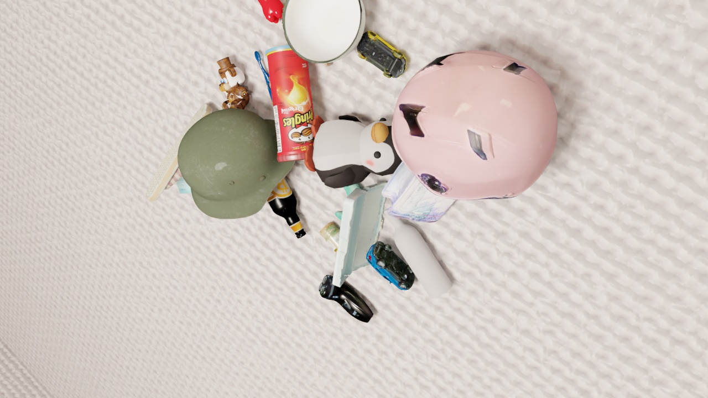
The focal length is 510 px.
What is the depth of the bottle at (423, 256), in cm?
100.3
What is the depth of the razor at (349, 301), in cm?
113.9
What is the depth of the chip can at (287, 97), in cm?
98.9
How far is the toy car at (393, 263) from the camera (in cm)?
103.3
